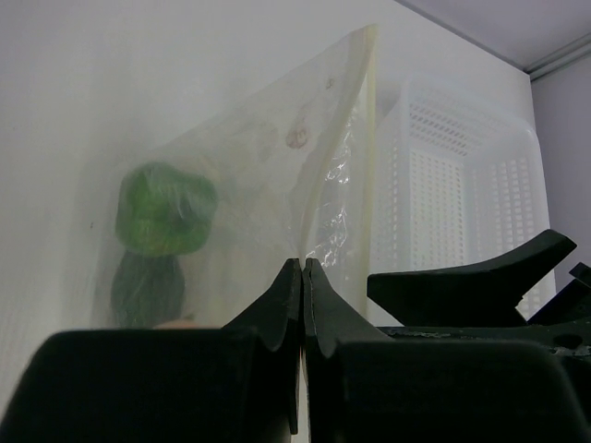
Input: farther from camera: the surface at (120, 32) or the surface at (294, 74)?
Output: the surface at (294, 74)
Input: farther from camera: the surface at (513, 353) or the surface at (177, 73)?
Output: the surface at (177, 73)
Input: farther from camera: the surface at (26, 231) or the surface at (215, 16)?
Output: the surface at (215, 16)
Input: the depth at the surface at (164, 269) (centimeters)?
Output: 34.5 centimetres
Input: How distant is the surface at (215, 16) from the surface at (177, 73) (centimeters)?
Output: 9.6 centimetres
Input: need distance the surface at (26, 231) to the surface at (513, 353)
I need it in centimeters.
Output: 36.5 centimetres
